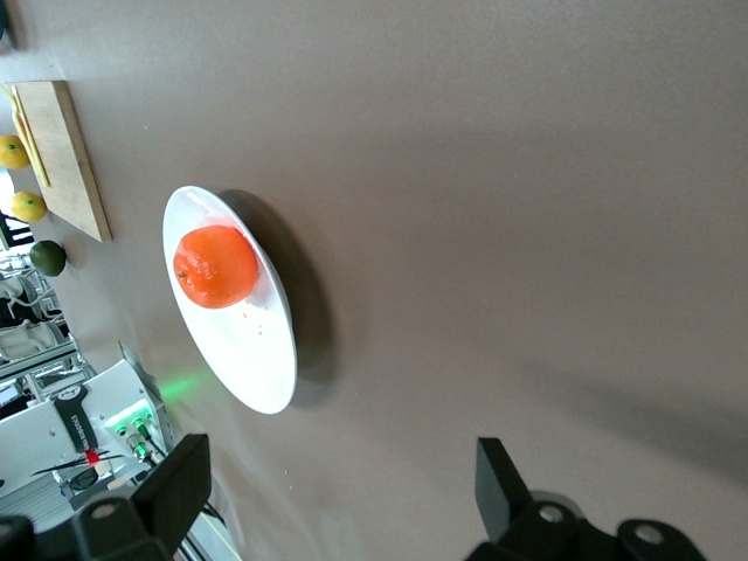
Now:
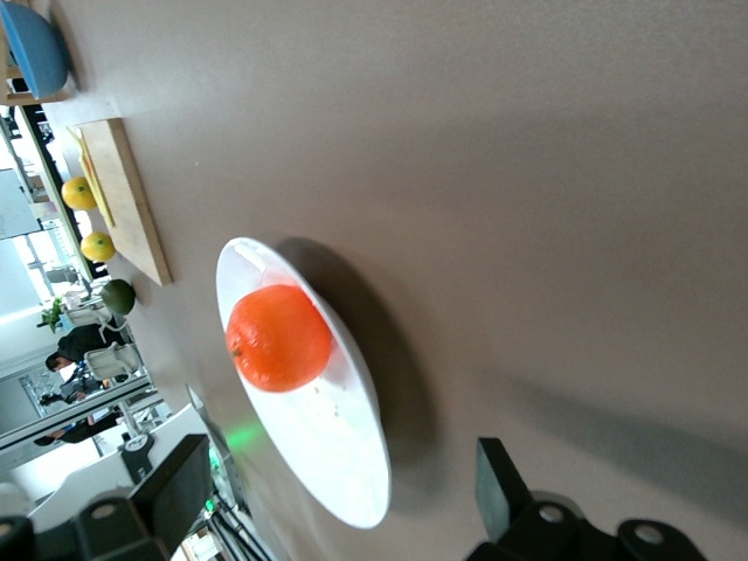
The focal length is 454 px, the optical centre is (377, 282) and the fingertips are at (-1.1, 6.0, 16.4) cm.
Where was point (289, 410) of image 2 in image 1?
[221, 333]
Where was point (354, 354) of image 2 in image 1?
[275, 279]
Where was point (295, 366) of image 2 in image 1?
[228, 286]
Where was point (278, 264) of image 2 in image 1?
[221, 208]
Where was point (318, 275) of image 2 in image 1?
[252, 220]
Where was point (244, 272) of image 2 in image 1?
[190, 217]
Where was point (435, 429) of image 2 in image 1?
[329, 330]
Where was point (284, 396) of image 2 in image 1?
[218, 313]
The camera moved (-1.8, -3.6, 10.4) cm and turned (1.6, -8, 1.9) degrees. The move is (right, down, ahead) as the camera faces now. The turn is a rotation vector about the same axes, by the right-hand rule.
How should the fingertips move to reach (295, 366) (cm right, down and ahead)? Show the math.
Same point in image 1: (228, 286)
Lens distortion: small
With the camera's turn undone = (228, 286) rotated by (-1.6, 8, -1.9) degrees = (296, 302)
Parallax in y = 302 − 366 = -64 px
Pixels from centre = 302 − 282 = 20 px
Depth = (focal length × move down − pixels from centre × move ahead) / parallax = (454 × (-3.6) − 20 × 10.4) / (-64) = (-1634.4 − 208) / (-64) = -1842.4 / (-64) = 28.8 cm
Right of the camera = (x − centre x) × depth / focal length = (295 − 377) × 28.8 / 454 = -5.2 cm
Down from the camera = (y − centre y) × depth / focal length = (366 − 282) × 28.8 / 454 = 5.3 cm
Offset = (right, down, depth) − fingertips = (-5.2, 5.3, 28.8) − (-1.1, 6.0, 16.4) = (-4.1, -0.7, 12.4) cm
Between the fingers? no
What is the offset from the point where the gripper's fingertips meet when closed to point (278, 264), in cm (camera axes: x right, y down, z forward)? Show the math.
Same point in image 1: (221, 208)
Lens distortion: small
With the camera's turn undone = (221, 208) rotated by (-1.6, 8, -1.9) degrees = (287, 227)
Parallax in y = 227 − 264 = -37 px
Pixels from centre = 227 − 282 = -55 px
Depth = (focal length × move down − pixels from centre × move ahead) / parallax = (454 × (-3.6) − (-55) × 10.4) / (-37) = (-1634.4 − (-572)) / (-37) = -1062.4 / (-37) = 28.7 cm
Right of the camera = (x − centre x) × depth / focal length = (278 − 377) × 28.7 / 454 = -6.3 cm
Down from the camera = (y − centre y) × depth / focal length = (264 − 282) × 28.7 / 454 = -1.1 cm
Offset = (right, down, depth) − fingertips = (-6.3, -1.1, 28.7) − (-1.1, 6.0, 16.4) = (-5.2, -7.1, 12.3) cm
Between the fingers? no
